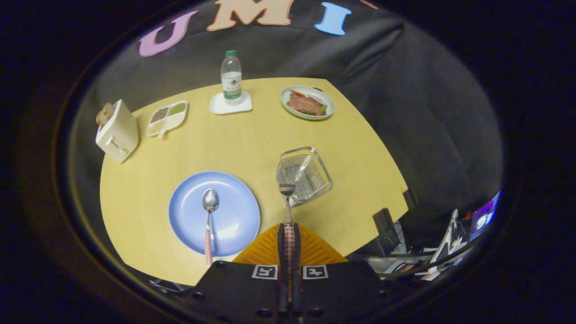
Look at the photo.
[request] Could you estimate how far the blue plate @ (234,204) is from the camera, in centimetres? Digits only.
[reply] 28.2
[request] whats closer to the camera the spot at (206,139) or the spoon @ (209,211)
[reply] spoon @ (209,211)
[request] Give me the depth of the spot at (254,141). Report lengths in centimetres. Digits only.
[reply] 37.6
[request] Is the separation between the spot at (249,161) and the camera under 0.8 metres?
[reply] Yes.
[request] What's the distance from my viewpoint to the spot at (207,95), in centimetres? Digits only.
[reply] 42.6
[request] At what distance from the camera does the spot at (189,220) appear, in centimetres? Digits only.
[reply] 24.1
